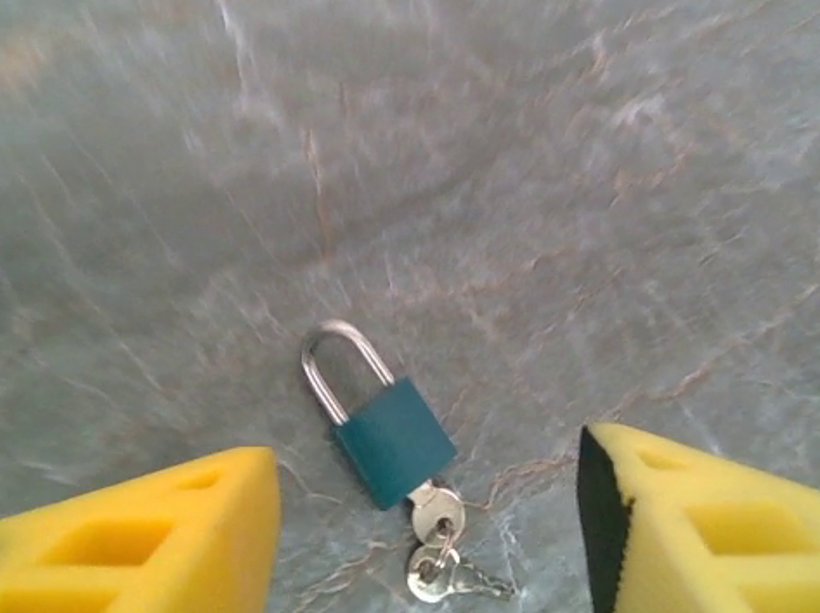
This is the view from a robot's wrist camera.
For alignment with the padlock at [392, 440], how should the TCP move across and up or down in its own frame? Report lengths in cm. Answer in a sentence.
To line the gripper up with the padlock at [392, 440] in its own frame, it should move 0.9 cm left and 5.7 cm down.
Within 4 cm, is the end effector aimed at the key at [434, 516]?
no
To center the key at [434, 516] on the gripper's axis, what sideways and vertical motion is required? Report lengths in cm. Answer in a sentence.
The alignment correction needed for the key at [434, 516] in the end effector's frame is 0.2 cm right and 7.9 cm down.
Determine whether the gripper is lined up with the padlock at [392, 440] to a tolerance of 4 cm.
no
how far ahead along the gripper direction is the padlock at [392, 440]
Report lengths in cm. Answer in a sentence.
Projected onto the approach axis, the distance from the fingertips to the padlock at [392, 440] comes to 6.2 cm.
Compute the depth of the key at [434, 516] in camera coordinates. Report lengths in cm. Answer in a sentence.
The key at [434, 516] is at a depth of 17.9 cm.
